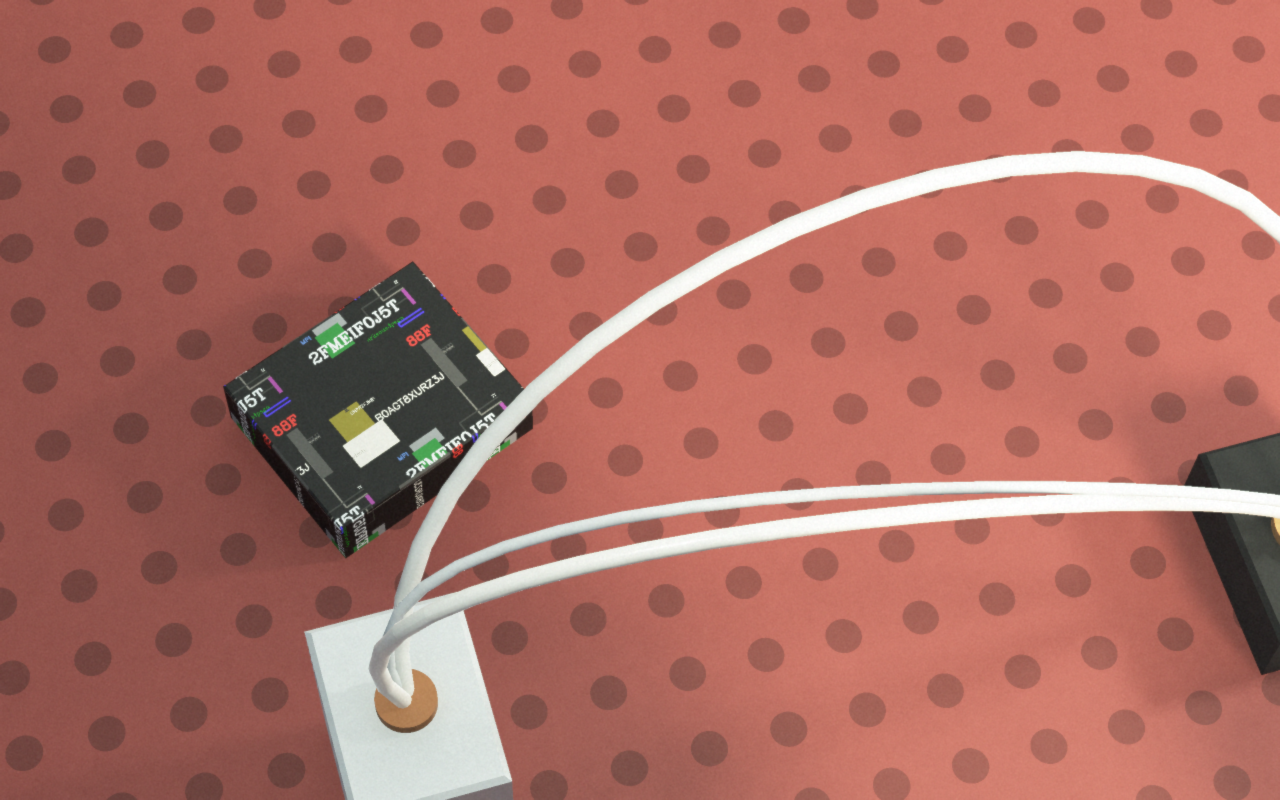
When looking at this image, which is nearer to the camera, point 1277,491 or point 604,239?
point 1277,491

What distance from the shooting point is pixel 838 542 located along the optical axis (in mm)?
1022

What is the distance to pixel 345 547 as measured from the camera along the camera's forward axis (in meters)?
1.006

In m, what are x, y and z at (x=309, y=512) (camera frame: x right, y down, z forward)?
(-0.124, 0.042, 1.020)

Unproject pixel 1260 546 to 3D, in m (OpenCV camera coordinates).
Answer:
(0.225, 0.053, 0.987)

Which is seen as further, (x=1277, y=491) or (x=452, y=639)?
(x=1277, y=491)

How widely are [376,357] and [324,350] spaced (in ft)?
0.065

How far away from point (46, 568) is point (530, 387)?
0.263 m

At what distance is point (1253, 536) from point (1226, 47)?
0.241 m

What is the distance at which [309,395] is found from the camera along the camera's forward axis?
39.95 inches

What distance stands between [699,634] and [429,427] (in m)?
0.126

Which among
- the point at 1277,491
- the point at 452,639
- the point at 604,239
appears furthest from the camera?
the point at 604,239

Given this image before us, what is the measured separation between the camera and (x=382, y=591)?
39.72 inches

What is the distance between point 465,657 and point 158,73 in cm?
33.7

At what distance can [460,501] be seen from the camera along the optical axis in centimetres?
102.6

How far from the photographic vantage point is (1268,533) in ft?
3.246

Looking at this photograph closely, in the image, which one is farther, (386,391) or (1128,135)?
(1128,135)

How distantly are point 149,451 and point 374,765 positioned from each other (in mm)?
210

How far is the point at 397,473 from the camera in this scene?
3.284ft

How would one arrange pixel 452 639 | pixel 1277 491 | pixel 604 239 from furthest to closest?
1. pixel 604 239
2. pixel 1277 491
3. pixel 452 639

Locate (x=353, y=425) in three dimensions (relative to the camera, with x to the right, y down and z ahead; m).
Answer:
(-0.106, 0.009, 1.009)

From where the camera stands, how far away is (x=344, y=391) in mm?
1016

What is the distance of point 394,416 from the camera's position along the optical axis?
1012 mm
